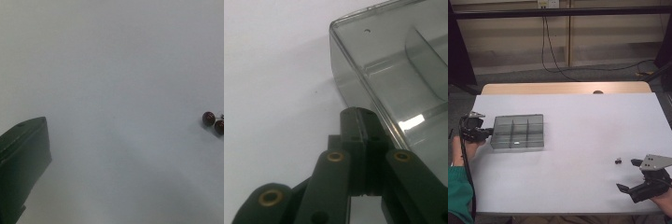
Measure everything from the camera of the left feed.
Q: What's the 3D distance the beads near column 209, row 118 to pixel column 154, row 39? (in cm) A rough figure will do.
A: 11 centimetres
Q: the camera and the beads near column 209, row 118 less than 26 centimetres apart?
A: Yes
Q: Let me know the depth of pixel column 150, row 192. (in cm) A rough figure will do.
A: 14 centimetres
